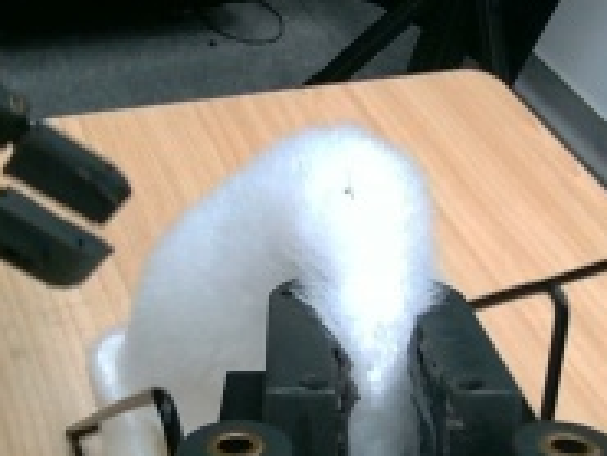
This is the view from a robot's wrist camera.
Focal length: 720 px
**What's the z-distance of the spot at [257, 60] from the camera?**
approx. 170.2 centimetres

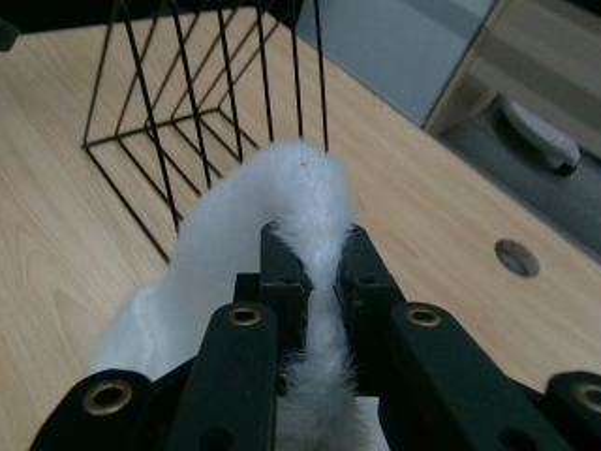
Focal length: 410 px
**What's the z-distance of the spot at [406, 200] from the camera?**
approx. 45.1 centimetres

